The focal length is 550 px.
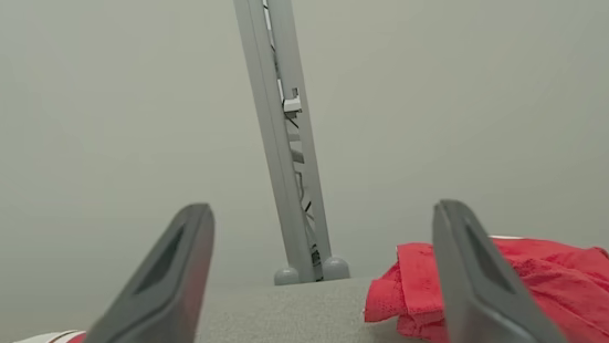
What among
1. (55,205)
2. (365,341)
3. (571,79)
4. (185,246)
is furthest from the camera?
(55,205)

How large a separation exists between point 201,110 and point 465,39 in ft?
1.207

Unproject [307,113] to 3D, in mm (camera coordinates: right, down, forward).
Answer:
(4, -80, 756)

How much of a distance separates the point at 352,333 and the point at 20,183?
60.4cm

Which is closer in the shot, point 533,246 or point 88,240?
point 533,246

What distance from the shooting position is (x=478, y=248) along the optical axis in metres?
0.092

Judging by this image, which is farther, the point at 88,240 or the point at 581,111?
the point at 88,240

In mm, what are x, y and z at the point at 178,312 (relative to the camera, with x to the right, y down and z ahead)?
(-20, 23, 87)

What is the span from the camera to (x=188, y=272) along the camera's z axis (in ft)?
0.307

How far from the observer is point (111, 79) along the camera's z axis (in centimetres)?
74.7

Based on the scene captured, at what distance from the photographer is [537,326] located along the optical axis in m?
0.076

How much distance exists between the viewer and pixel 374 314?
368 mm

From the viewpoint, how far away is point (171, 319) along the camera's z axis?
0.086 meters

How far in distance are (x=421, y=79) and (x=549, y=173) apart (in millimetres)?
225

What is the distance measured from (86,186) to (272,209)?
0.271 meters

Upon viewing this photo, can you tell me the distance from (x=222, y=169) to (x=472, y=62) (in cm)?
37.3

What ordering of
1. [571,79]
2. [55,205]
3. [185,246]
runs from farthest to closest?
1. [55,205]
2. [571,79]
3. [185,246]

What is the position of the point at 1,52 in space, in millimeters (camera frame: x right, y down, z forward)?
(-414, -162, 745)

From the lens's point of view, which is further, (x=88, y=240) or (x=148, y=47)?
(x=88, y=240)

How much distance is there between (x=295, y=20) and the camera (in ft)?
2.370

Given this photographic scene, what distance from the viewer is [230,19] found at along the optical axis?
718 millimetres

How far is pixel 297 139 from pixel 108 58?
0.279 metres

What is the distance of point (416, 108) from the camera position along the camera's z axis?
0.741 m
